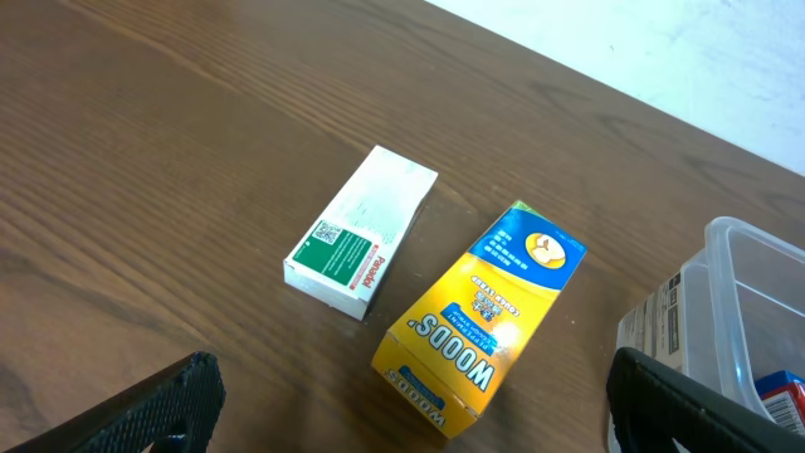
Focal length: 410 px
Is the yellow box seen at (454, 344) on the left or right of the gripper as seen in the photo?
right

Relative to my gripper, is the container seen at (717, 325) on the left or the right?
right

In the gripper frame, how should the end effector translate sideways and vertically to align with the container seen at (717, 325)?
5.4 inches to the right, 1.7 inches down

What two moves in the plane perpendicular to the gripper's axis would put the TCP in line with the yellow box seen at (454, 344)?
0.9 inches to the right, 2.6 inches down

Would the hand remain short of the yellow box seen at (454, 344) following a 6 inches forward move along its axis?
nope

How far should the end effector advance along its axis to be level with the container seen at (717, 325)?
2.7 inches

